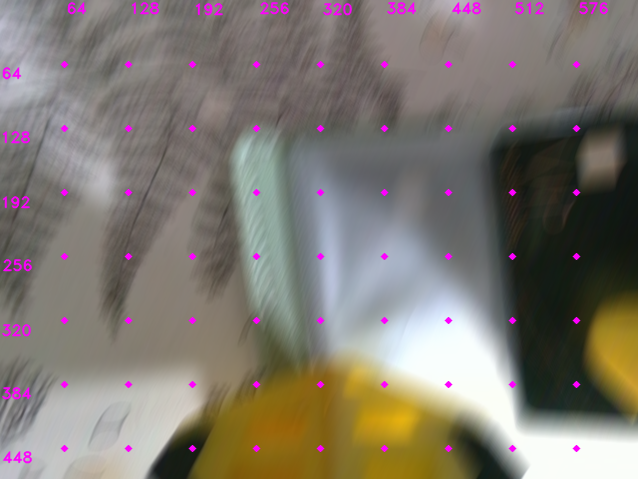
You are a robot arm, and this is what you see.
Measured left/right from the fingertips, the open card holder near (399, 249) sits 2 cm right.
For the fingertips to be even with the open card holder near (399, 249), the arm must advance 2 cm.
